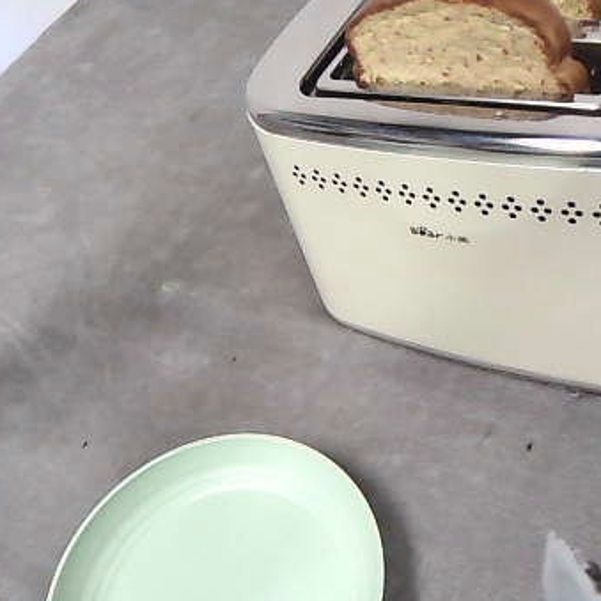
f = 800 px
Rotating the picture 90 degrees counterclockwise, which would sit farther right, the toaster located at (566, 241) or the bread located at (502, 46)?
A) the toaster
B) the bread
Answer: A
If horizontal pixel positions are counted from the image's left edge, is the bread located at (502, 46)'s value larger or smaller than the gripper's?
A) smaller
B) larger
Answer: B
